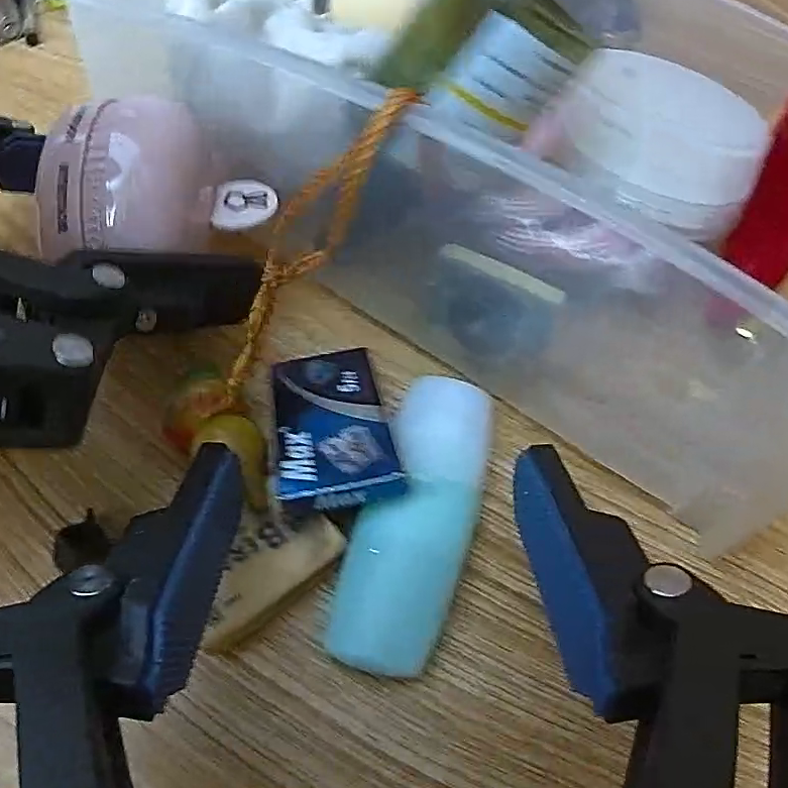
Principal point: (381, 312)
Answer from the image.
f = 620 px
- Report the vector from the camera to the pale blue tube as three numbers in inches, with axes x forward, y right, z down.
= 4.9, 0.3, 2.0
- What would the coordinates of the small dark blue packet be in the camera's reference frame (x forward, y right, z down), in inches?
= 5.2, -0.3, 1.2
